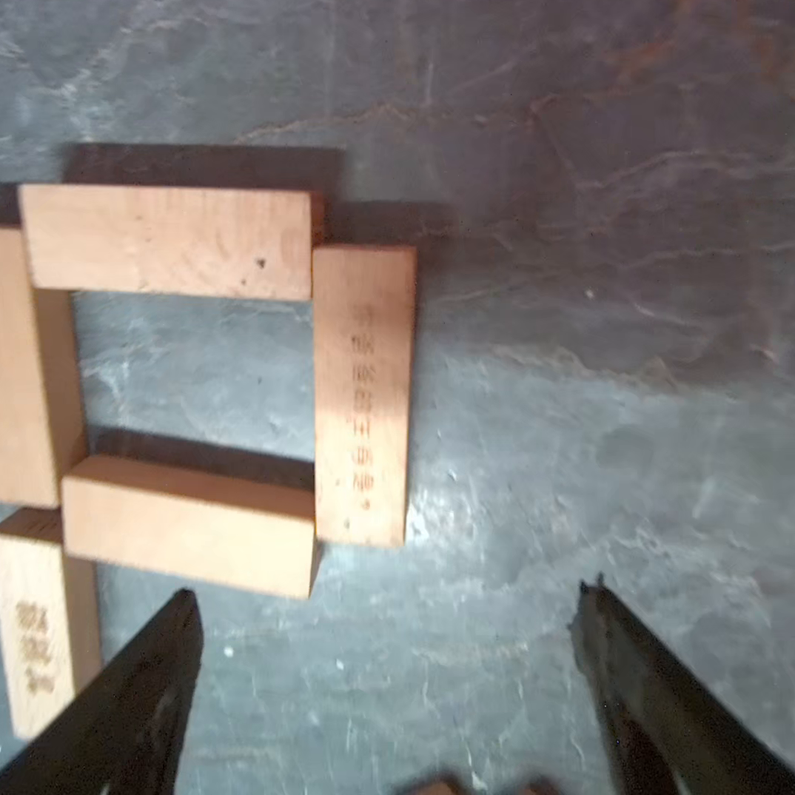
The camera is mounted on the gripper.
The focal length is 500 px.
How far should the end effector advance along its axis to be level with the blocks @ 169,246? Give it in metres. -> Close to 0.059 metres.
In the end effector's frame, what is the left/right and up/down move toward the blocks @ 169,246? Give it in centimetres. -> Aligning the claw with the blocks @ 169,246 in the end effector's frame takes 5.6 centimetres left and 5.2 centimetres up.
